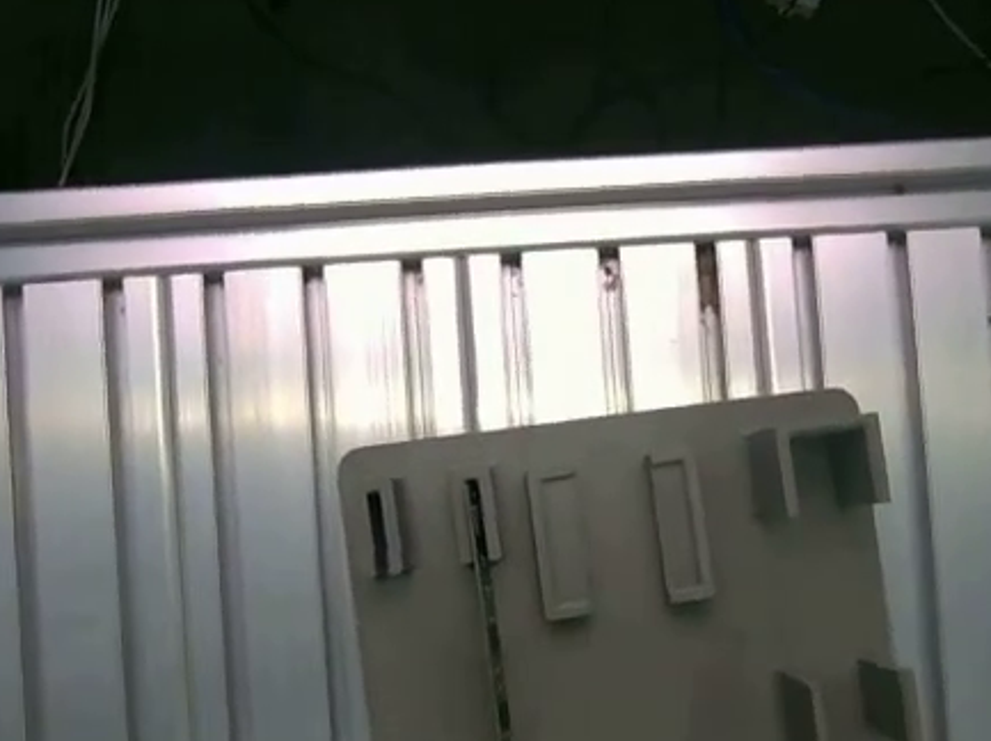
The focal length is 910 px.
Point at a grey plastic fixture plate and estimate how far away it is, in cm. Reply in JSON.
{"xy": [696, 668], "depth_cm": 35.3}
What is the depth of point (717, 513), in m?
0.355
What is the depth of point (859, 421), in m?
0.321
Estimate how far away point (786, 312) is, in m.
0.368
